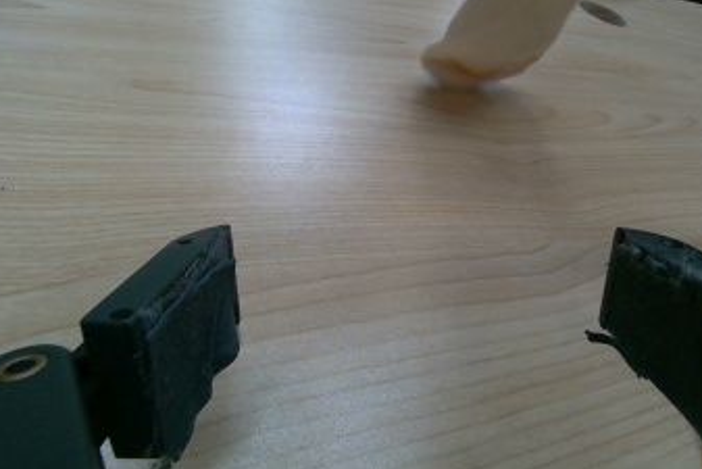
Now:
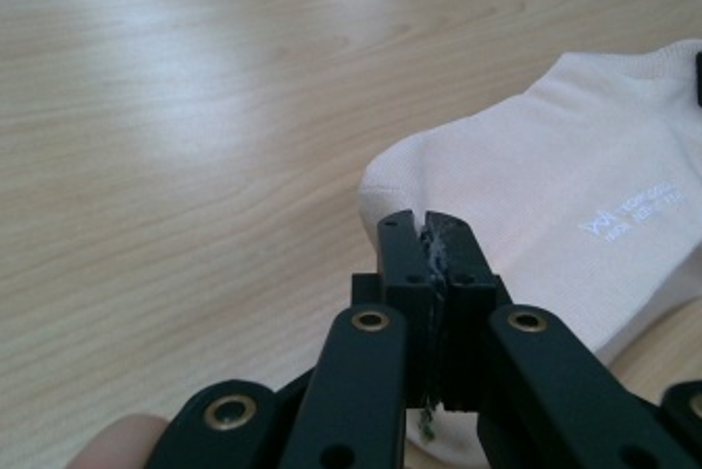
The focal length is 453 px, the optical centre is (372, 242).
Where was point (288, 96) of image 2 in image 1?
[569, 159]
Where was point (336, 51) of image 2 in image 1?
[601, 124]
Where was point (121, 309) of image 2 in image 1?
[457, 348]
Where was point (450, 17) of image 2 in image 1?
[697, 120]
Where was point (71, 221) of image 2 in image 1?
[394, 232]
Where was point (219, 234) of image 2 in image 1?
[536, 291]
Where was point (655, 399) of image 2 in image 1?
out of view
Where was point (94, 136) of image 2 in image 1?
[401, 148]
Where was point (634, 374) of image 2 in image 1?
out of view
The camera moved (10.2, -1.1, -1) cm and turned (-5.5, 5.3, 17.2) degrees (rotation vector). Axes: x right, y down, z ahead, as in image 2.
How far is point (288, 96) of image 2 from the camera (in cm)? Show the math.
Same point in image 1: (569, 159)
Lens distortion: small
Corrected for the turn = (569, 159) rotated by (5.5, -5.3, -17.2) degrees = (487, 68)
Shift in x = 487 − 288 = 199 px
Pixels from centre = 487 − 372 = 115 px
Depth = (focal length × move right − pixels from centre × move ahead) ÷ shift = (453 × 10.2 − 115 × (-1)) ÷ 199 = (4620.6 − (-115)) ÷ 199 = 4735.6 ÷ 199 = 23.8 cm
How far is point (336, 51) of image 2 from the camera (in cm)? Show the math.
Same point in image 1: (601, 124)
Lens distortion: small
Corrected for the turn = (601, 124) rotated by (5.5, -5.3, -17.2) degrees = (508, 25)
Shift in x = 508 − 336 = 172 px
Pixels from centre = 508 − 372 = 136 px
Depth = (focal length × move right − pixels from centre × move ahead) ÷ shift = (453 × 10.2 − 136 × (-1)) ÷ 172 = (4620.6 − (-136)) ÷ 172 = 4756.6 ÷ 172 = 27.7 cm
